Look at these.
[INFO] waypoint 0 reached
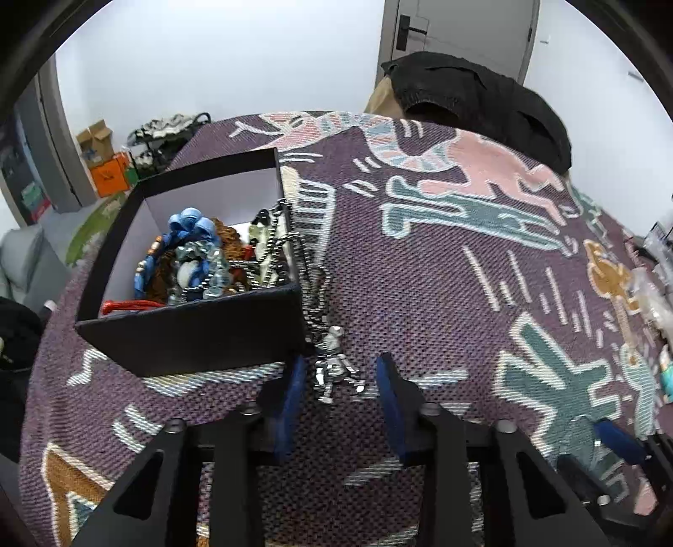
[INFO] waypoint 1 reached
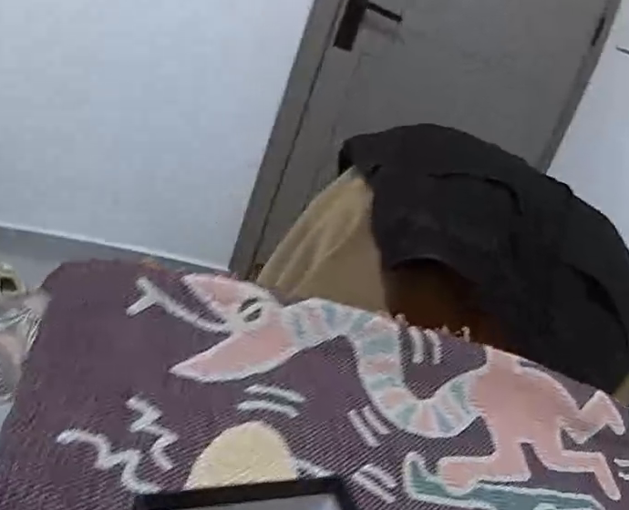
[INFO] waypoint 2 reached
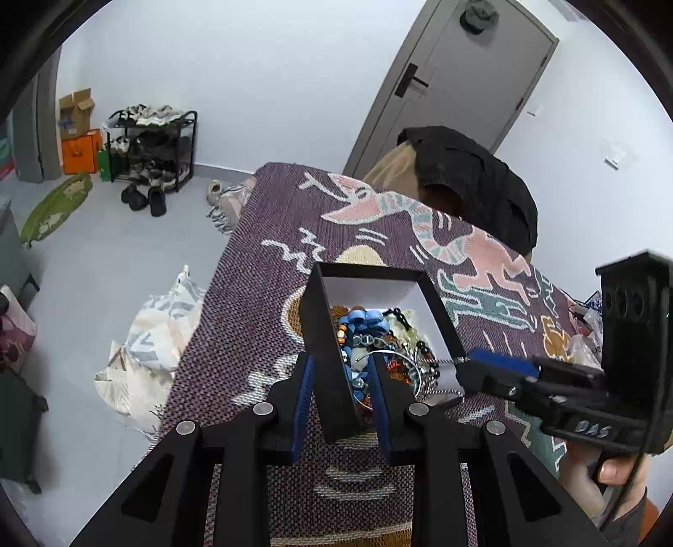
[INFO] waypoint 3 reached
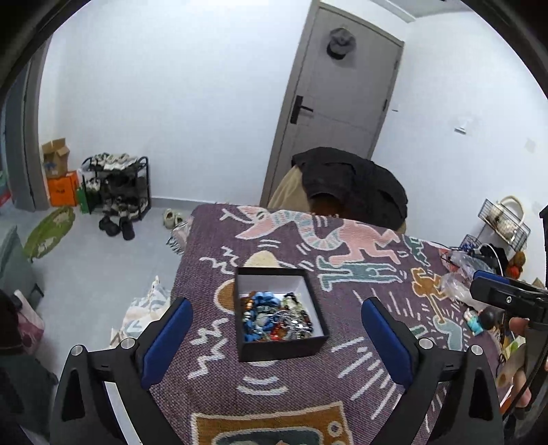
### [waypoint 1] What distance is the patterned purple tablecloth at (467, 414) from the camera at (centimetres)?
Depth: 45.1 cm.

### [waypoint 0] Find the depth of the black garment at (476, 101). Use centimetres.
37.1 cm or so.

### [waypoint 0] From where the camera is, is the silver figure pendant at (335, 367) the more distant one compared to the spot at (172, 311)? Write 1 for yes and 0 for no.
1

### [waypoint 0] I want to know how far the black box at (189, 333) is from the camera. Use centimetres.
The camera is 8.6 cm from the black box at (189, 333).

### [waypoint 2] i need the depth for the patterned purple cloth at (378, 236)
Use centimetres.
Roughly 34.5 cm from the viewpoint.

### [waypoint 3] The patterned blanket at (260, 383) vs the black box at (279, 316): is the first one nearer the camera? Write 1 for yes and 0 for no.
1

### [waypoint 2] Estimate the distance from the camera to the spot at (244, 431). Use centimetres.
It's 6.5 cm away.

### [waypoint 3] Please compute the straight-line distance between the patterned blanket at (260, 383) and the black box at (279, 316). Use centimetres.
9.3 cm or so.

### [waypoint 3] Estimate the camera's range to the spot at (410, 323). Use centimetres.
32.8 cm or so.

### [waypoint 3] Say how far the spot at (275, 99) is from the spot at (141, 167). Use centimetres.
They're about 116.4 cm apart.

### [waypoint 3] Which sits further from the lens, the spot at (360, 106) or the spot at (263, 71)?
Looks like the spot at (360, 106).

